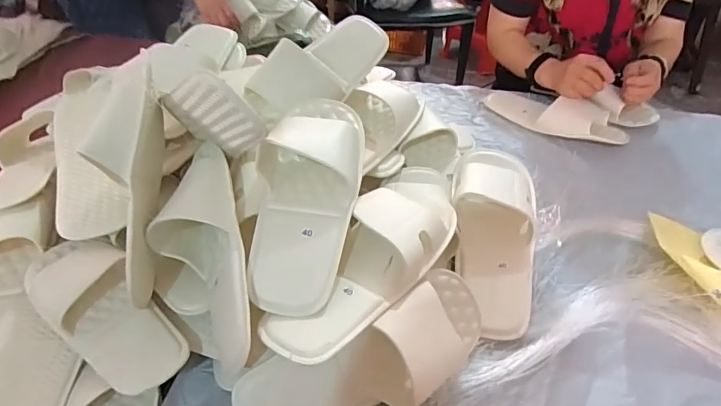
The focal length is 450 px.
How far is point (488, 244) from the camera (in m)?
0.573
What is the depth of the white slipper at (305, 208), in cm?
48.0
